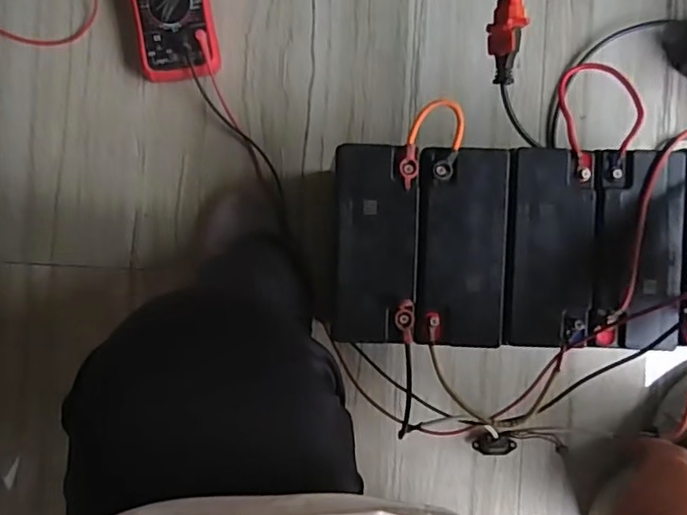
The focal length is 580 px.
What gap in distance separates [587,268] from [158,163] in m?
0.47

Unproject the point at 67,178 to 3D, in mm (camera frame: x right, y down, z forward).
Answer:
(-327, -94, 665)

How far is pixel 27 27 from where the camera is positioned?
0.66 metres

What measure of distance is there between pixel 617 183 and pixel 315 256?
0.31 m

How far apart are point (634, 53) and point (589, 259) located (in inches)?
12.78

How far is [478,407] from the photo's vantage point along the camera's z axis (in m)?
0.70

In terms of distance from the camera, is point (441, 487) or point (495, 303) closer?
point (495, 303)

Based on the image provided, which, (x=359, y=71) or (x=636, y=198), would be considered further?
(x=359, y=71)

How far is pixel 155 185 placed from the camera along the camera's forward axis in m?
0.67

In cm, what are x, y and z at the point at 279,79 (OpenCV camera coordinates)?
(-7.7, -21.0, 68.4)

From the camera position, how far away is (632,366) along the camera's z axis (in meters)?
0.72

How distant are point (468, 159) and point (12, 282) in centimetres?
53.3

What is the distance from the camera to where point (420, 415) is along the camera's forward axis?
2.211ft

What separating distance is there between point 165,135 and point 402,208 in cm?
32.0

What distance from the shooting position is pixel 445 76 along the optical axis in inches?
27.57

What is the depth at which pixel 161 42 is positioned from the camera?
63.5 cm

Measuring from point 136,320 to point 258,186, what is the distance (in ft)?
1.42

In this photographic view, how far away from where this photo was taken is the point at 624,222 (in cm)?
53.3

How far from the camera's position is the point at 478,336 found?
1.732 ft

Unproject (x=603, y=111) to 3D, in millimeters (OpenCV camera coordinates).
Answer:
(300, -171, 713)

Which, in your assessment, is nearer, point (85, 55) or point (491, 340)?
point (491, 340)
